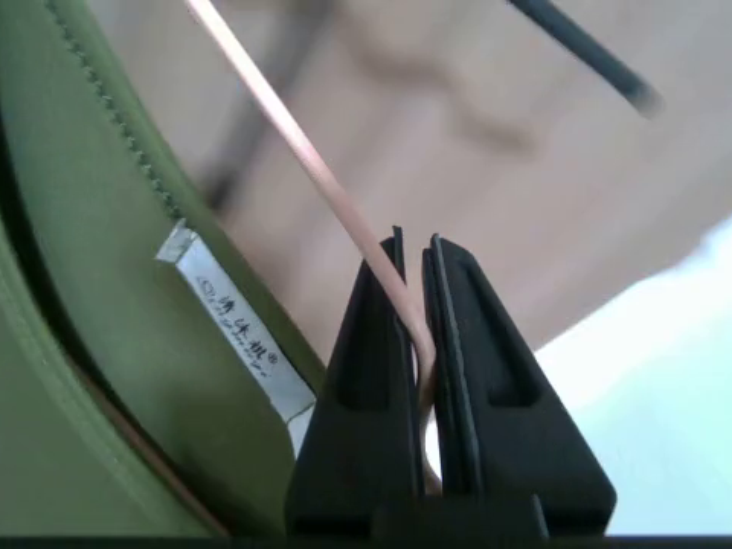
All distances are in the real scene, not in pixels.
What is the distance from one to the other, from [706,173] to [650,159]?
0.300 ft

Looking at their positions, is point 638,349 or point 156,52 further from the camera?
point 638,349

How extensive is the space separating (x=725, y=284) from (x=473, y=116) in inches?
19.11

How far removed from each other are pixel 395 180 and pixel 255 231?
25.5 cm

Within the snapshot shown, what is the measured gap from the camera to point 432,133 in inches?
29.20

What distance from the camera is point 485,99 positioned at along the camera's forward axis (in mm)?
702

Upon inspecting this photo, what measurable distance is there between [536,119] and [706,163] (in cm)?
26.5

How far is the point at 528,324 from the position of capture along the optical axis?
0.99 metres

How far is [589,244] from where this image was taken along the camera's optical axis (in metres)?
0.85

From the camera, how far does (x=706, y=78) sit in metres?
0.64

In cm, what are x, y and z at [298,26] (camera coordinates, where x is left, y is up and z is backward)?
(8.0, 29.7, -59.5)

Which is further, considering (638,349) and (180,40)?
(638,349)

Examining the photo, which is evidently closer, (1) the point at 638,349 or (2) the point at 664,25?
(2) the point at 664,25

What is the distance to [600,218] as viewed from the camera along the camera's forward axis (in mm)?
811

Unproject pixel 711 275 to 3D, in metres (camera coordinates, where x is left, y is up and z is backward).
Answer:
(-0.560, -0.001, -0.783)

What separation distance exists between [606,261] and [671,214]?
13.0cm

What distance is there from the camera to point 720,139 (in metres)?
0.69

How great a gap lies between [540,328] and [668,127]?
45.3 centimetres

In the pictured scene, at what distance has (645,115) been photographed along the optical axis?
0.69 meters

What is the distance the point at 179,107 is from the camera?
67.4cm

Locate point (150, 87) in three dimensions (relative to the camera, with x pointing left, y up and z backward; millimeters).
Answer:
(280, 243, -653)
